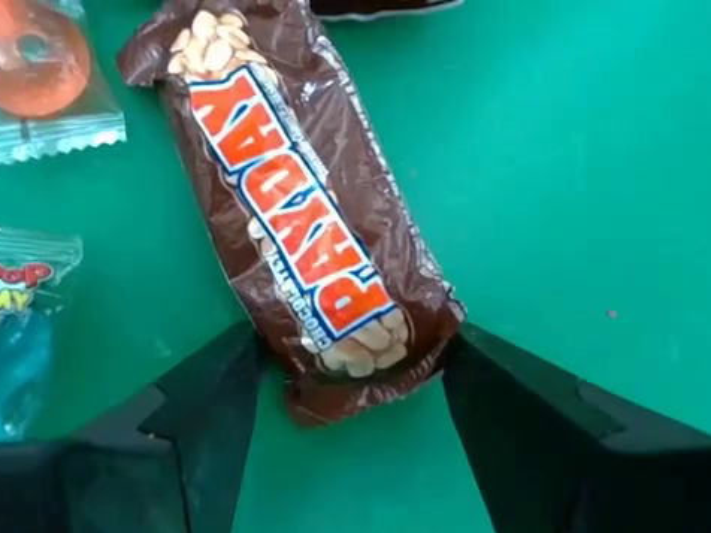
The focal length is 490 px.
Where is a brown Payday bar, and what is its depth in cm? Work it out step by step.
Pixel: (297, 224)
Endpoints: (209, 235), (379, 150)
Size in the image = √((379 − 209)² + (235 − 150)²) = 190 px
True size ≈ 3.6 cm
Depth = focal length × true size / size in the image = 490 × 3.6 / 190 = 9.3 cm
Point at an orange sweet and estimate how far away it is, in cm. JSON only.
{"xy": [24, 75], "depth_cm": 9.9}
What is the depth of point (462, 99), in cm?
11.6
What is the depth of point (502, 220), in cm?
11.5
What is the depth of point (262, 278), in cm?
9.2
